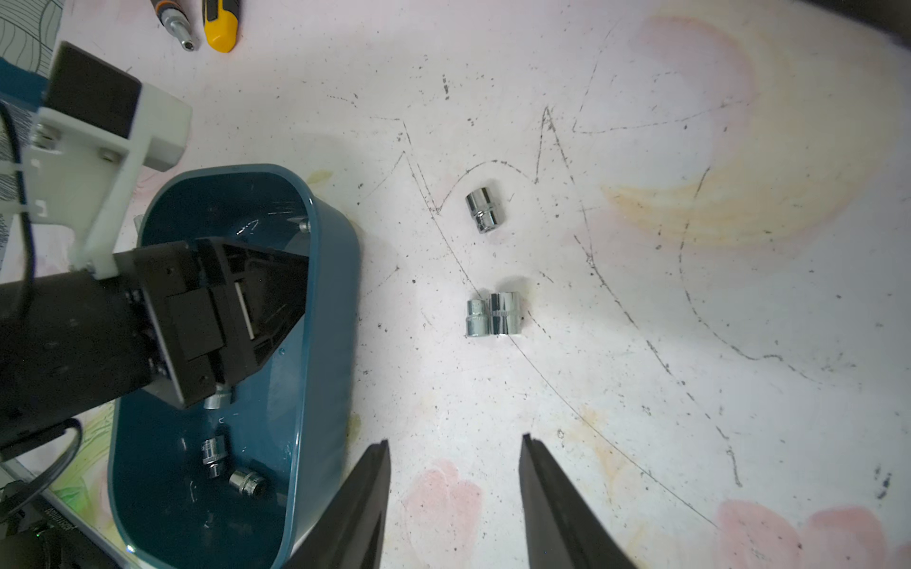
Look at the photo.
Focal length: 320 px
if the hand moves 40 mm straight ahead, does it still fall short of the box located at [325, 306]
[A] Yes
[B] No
A
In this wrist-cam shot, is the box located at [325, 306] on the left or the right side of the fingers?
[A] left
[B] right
A
